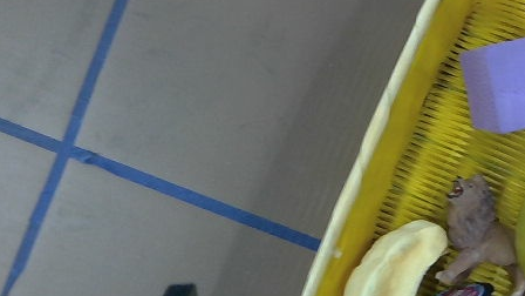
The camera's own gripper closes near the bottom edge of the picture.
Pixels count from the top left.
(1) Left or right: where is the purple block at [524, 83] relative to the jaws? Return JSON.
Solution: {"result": "right"}
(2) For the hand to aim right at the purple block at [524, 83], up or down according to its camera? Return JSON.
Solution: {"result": "up"}
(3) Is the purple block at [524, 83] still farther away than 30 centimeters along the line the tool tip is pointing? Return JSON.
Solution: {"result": false}
